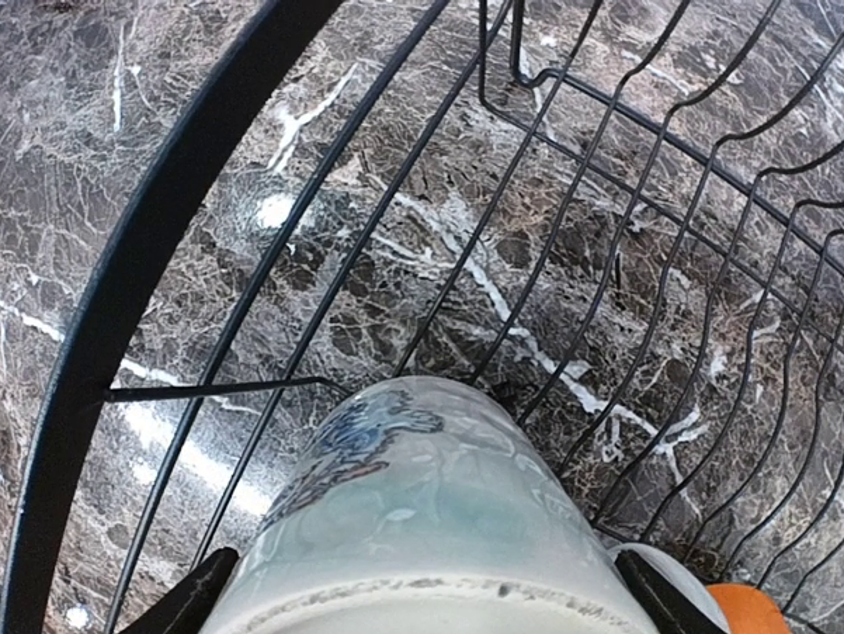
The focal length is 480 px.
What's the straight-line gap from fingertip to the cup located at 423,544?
approx. 4.5 cm
